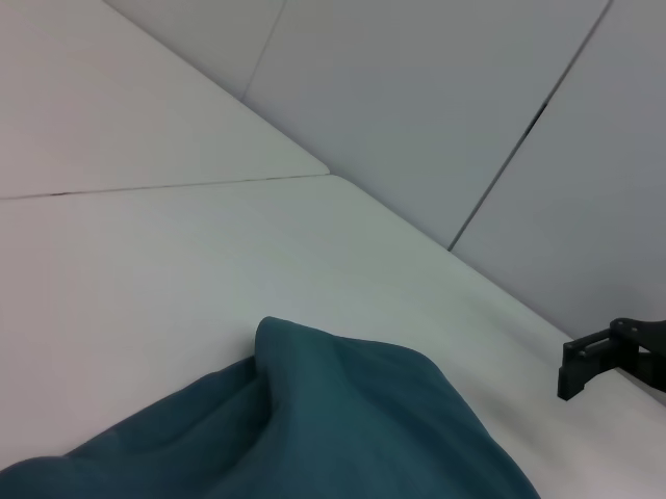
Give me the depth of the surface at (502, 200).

It's 79.4 centimeters away.

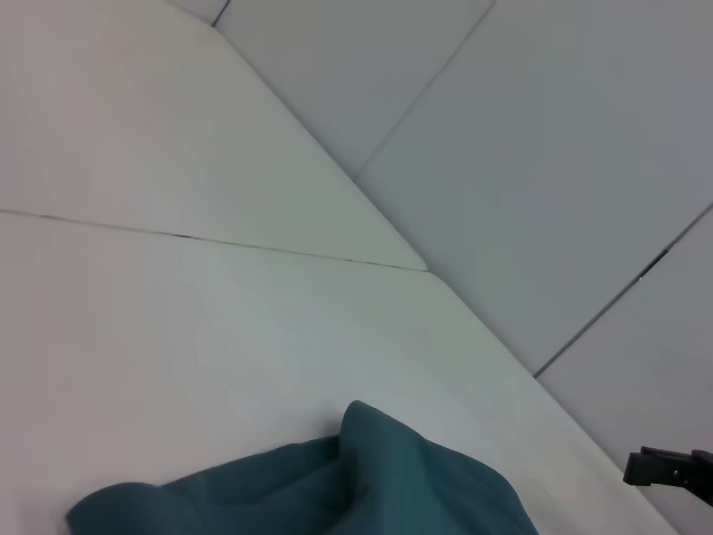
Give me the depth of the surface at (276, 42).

It's 108.8 centimeters away.

